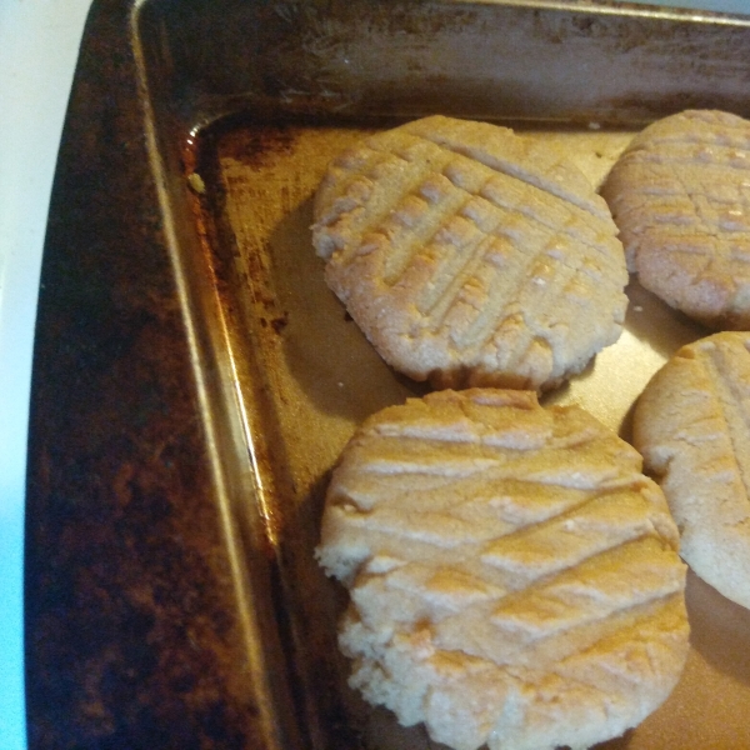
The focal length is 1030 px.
<question>Estimate the camera's range to the round cookie at (470,254).</question>
<answer>Approx. 0.203 m</answer>
<question>How far should the jaws open to grab the round cookie at (470,254)?</question>
<answer>Approx. 0.066 m</answer>
